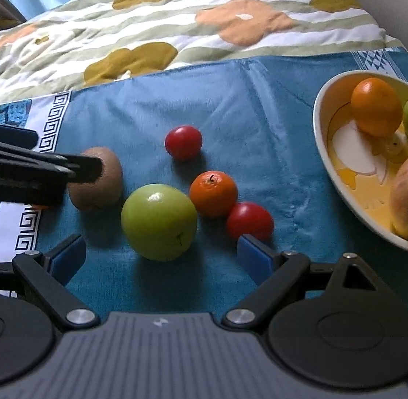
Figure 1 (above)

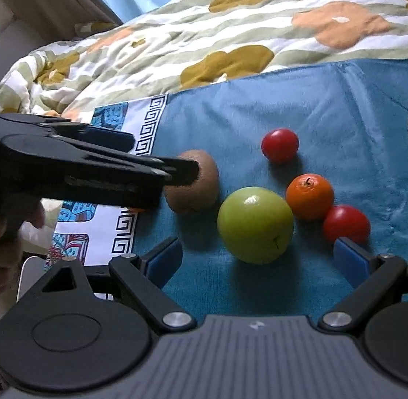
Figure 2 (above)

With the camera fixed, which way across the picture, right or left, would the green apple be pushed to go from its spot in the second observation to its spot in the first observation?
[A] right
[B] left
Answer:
B
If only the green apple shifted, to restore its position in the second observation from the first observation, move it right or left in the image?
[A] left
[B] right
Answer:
B
